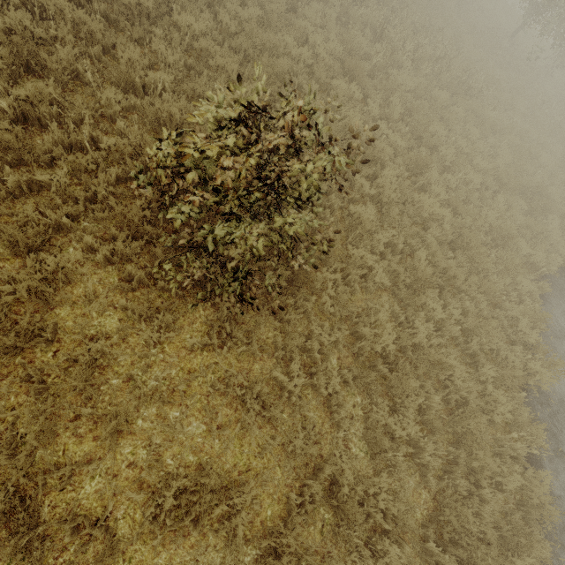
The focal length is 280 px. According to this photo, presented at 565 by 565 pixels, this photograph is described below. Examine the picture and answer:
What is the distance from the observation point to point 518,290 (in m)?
7.59

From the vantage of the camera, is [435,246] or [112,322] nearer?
[112,322]

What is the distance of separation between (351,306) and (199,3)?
819 centimetres

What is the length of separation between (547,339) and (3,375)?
1117 cm

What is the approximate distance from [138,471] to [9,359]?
1.86 m

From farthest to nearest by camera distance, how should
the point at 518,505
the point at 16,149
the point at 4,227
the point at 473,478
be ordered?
the point at 518,505 > the point at 473,478 > the point at 16,149 > the point at 4,227

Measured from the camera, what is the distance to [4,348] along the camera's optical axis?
2955 mm

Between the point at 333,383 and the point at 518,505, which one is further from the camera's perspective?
the point at 518,505

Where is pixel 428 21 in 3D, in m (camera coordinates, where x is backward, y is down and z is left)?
(-13.23, -12.22, -6.84)

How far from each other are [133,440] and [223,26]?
27.7 feet

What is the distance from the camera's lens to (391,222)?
640 centimetres

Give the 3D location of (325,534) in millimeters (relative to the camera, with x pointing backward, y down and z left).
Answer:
(-3727, 3325, -565)

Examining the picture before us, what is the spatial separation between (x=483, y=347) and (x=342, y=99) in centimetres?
686

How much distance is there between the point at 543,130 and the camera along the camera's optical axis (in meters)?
13.2

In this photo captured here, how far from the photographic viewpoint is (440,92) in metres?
9.82

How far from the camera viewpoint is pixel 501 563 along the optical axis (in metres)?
4.09

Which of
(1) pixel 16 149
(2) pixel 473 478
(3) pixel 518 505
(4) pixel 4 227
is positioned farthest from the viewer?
(3) pixel 518 505

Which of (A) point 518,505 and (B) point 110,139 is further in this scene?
(A) point 518,505

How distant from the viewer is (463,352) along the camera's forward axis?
19.8 feet

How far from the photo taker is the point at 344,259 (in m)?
5.67

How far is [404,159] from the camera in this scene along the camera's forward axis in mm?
7648

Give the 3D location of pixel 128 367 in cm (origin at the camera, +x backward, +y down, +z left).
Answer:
(-362, 109, 197)

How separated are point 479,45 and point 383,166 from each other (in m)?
15.2
